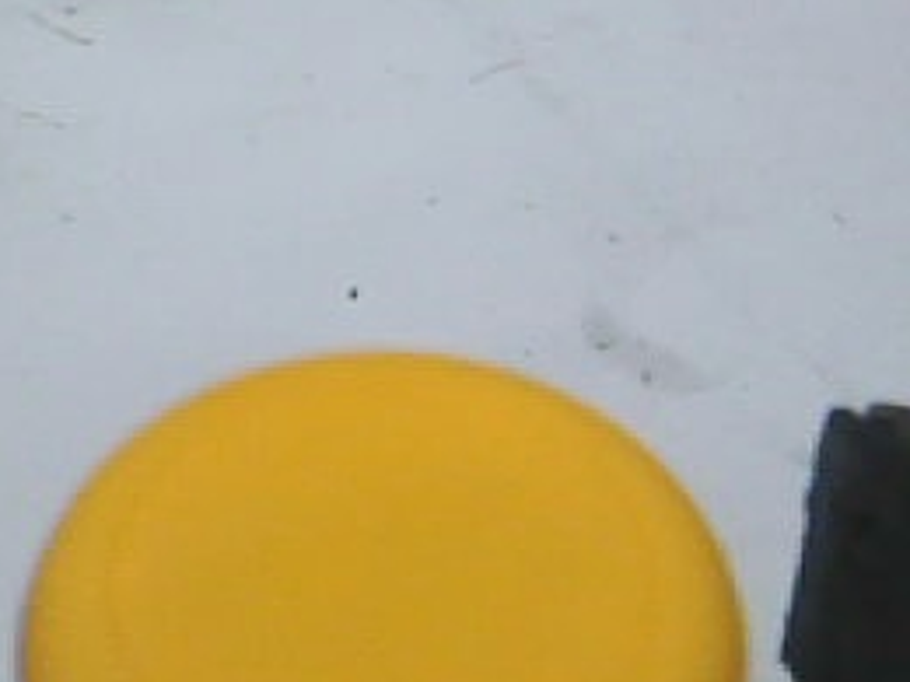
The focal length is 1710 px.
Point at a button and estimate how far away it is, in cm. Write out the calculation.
Pixel: (383, 659)
Edge pixels: (22, 657), (743, 657)
Span in pixels = 743 − 22 = 721 px
Physical span ≈ 4.0 cm
Distance = focal length × physical span ÷ span in pixels = 1710 × 4.0 ÷ 721 = 9.5 cm
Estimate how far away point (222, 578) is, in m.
0.10
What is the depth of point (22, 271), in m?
0.21
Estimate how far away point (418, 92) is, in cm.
24.0
